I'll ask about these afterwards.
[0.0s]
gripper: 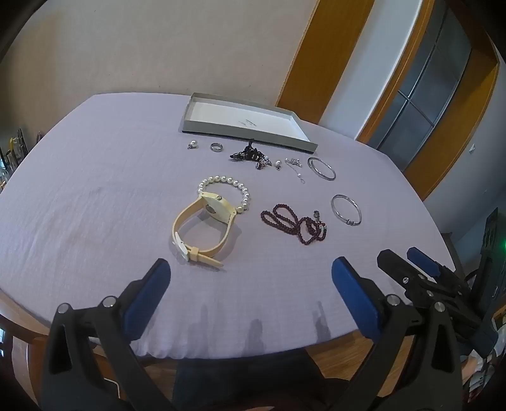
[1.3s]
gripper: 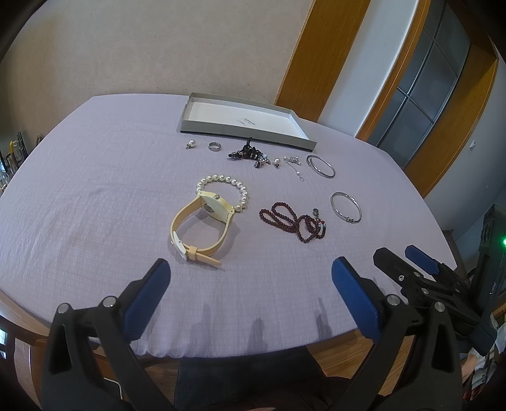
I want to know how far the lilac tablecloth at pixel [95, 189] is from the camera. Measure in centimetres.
20.5
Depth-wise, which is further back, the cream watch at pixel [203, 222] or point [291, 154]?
point [291, 154]
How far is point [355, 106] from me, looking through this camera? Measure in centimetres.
56.5
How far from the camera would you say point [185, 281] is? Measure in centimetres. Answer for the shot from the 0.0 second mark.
17.6
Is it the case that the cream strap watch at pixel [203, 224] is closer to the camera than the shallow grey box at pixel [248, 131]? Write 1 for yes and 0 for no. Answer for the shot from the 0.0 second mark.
1
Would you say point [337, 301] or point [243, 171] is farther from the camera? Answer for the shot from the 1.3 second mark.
point [243, 171]
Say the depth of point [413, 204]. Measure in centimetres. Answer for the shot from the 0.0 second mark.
49.5
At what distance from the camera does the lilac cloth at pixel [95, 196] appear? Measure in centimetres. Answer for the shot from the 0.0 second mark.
19.7
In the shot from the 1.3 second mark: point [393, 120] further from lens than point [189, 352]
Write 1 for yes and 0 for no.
1
